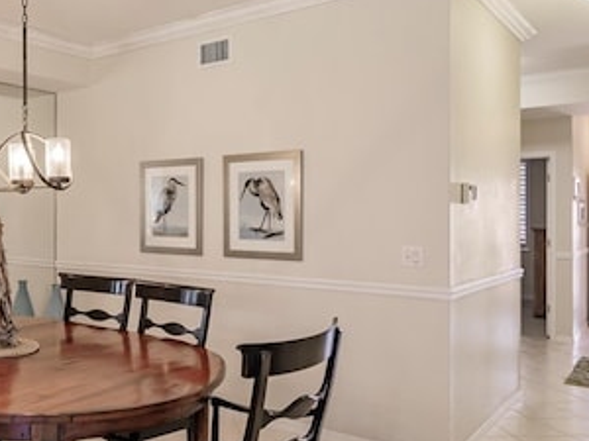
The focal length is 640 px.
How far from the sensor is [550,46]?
556cm

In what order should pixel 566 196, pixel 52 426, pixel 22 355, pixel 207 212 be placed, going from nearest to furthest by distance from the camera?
pixel 52 426 → pixel 22 355 → pixel 207 212 → pixel 566 196

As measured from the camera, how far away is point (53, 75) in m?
4.59

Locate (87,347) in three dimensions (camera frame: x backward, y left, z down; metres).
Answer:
(-2.60, 0.89, 0.55)

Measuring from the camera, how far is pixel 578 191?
7.96 m

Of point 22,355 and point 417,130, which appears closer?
point 22,355

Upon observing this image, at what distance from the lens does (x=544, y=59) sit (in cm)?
607

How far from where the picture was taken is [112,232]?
15.8 ft

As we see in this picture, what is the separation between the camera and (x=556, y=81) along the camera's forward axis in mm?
6708

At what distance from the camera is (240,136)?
13.8ft

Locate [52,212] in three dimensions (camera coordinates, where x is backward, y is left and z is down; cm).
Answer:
(-509, 204, -7)

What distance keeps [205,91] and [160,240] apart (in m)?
1.11

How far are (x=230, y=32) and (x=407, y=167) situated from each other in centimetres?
150

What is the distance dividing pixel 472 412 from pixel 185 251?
2048 mm

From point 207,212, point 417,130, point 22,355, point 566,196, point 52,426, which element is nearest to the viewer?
point 52,426

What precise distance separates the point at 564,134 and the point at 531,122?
39 cm

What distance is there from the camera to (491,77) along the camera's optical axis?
14.1 ft

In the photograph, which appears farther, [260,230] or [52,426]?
[260,230]

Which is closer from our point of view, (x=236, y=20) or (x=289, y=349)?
(x=289, y=349)

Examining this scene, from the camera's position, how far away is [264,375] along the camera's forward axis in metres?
1.70

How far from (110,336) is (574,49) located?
15.1ft

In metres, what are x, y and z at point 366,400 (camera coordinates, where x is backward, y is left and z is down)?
(-3.81, -0.39, 1.04)

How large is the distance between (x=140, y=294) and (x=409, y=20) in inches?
81.4
